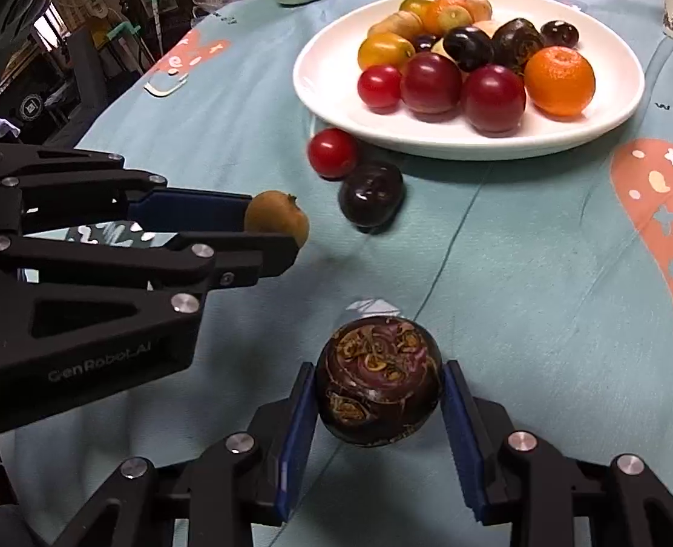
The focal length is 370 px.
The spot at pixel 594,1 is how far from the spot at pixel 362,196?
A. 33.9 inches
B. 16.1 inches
B. 16.1 inches
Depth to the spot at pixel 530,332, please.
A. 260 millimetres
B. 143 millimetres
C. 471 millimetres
B. 143 millimetres
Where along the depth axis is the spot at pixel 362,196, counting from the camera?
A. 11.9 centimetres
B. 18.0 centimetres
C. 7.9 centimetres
B. 18.0 centimetres
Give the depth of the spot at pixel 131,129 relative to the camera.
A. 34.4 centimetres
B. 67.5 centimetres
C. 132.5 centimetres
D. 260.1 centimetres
A. 34.4 centimetres
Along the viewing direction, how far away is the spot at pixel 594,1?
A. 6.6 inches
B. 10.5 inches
B. 10.5 inches
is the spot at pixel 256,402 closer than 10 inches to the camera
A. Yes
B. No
A. Yes
